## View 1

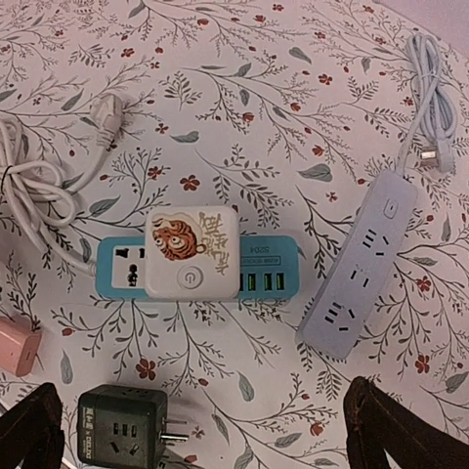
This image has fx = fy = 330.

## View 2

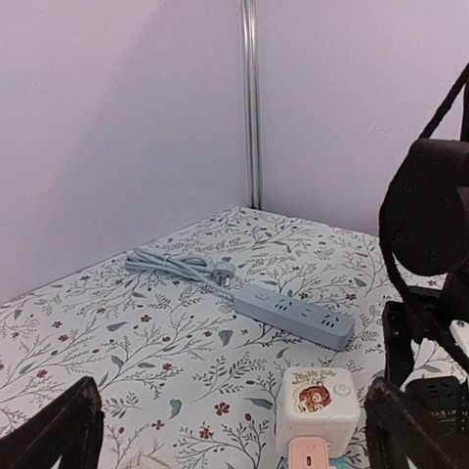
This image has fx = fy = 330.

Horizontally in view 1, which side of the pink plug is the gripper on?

right

